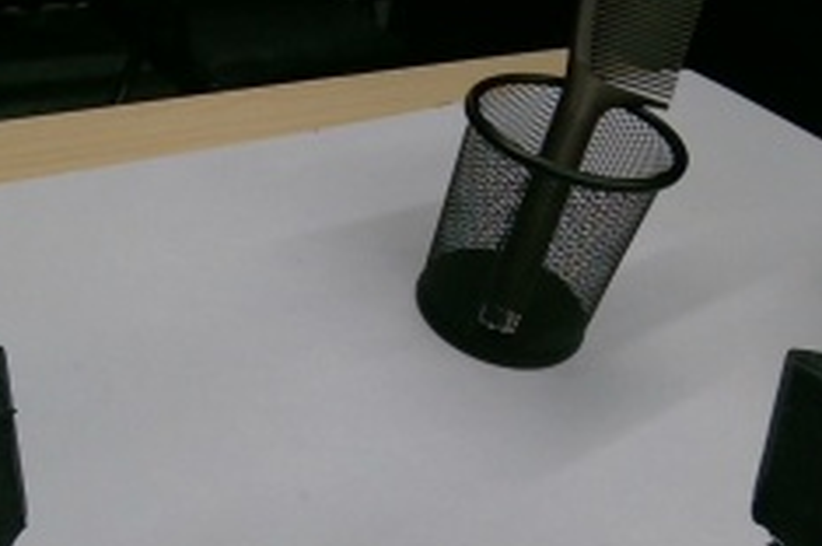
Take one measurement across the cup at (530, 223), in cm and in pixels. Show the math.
True size ≈ 7.6 cm
Endpoints: (445, 194), (620, 254)
Apparent size = √((620 - 445)² + (254 - 194)²) = 185 px
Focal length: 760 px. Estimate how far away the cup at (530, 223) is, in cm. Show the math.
Depth = focal length · true size / apparent size = 760 · 7.6 / 185 = 31.2 cm
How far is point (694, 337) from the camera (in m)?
0.382
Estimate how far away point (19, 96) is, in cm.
172.0
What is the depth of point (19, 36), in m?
1.913
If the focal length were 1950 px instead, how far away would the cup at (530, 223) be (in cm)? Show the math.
Depth = focal length · true size / apparent size = 1950 · 7.6 / 185 = 80.1 cm
